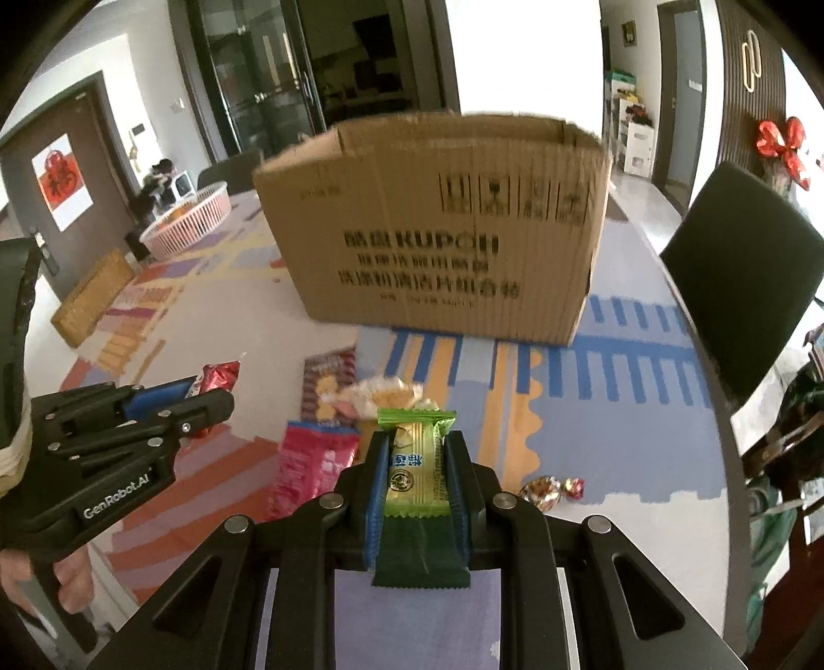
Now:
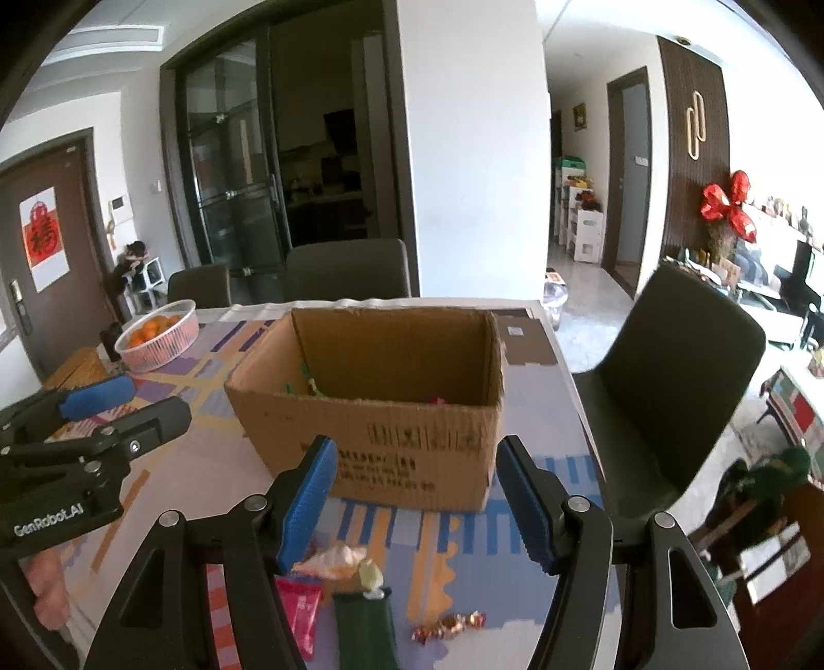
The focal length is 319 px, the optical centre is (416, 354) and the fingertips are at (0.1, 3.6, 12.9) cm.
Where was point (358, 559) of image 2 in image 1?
[412, 392]
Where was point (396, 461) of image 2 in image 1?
[474, 243]
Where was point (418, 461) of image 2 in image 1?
[504, 239]
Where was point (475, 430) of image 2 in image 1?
[582, 184]
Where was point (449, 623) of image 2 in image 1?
[541, 489]
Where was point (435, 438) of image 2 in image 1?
[530, 197]
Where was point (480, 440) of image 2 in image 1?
[587, 204]
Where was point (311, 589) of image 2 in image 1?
[344, 441]
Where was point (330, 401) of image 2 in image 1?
[392, 146]
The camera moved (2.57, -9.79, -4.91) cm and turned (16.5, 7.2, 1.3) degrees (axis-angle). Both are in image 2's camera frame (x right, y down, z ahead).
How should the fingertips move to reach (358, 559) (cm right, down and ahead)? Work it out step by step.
Same point in image 1: (412, 392)
Lens distortion: too large to triangulate
Estimated depth ~ 24.2 cm
Right of the camera ~ -5.3 cm
Down from the camera ~ 18.6 cm
From the fingertips = (right, down, depth) - fingertips = (-5.3, 18.6, 24.2) - (0.1, 3.6, 12.9) = (-5.4, 15.0, 11.3) cm
Between the fingers? no
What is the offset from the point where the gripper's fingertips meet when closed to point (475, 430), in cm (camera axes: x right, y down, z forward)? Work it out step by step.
Same point in image 1: (582, 184)
Lens distortion: too large to triangulate
Estimated depth ~ 20.8 cm
Right of the camera ~ 4.0 cm
Down from the camera ~ 5.1 cm
From the fingertips = (right, down, depth) - fingertips = (4.0, 5.1, 20.8) - (0.1, 3.6, 12.9) = (3.9, 1.5, 7.9) cm
Between the fingers? no
